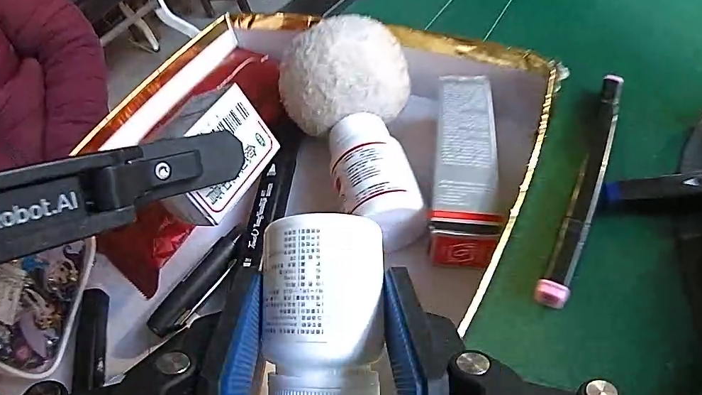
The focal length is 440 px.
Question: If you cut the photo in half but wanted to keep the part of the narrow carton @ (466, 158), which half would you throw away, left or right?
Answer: left

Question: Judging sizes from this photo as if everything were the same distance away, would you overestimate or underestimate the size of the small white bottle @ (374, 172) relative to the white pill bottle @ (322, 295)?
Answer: underestimate

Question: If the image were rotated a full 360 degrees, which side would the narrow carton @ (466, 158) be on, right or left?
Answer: right

